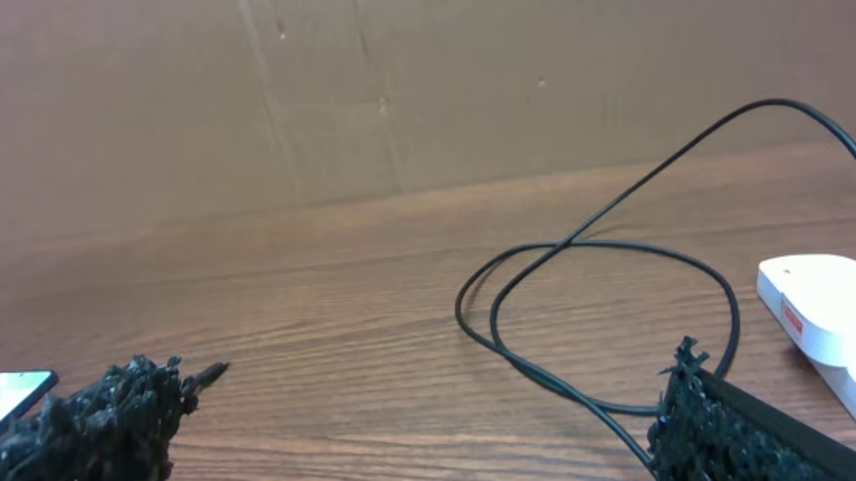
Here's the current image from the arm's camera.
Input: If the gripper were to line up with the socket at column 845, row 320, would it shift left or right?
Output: Looks like right.
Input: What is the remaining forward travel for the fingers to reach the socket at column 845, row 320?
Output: Roughly 13.8 cm.
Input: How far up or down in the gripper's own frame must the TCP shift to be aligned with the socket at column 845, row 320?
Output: Shift 9.1 cm down.
